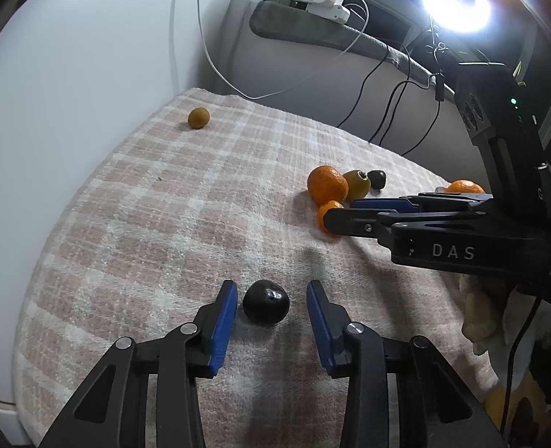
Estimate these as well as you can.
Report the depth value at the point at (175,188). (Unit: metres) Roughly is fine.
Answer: It's 0.17 metres away.
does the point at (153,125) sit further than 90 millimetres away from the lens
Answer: Yes
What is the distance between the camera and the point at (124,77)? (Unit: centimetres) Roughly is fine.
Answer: Somewhere near 15 centimetres.
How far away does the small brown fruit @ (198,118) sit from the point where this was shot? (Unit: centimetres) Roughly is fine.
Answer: Maybe 23 centimetres.
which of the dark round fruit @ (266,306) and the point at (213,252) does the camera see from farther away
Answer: It's the point at (213,252).
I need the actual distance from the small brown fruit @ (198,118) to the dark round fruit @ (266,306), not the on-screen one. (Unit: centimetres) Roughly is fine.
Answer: roughly 22 centimetres
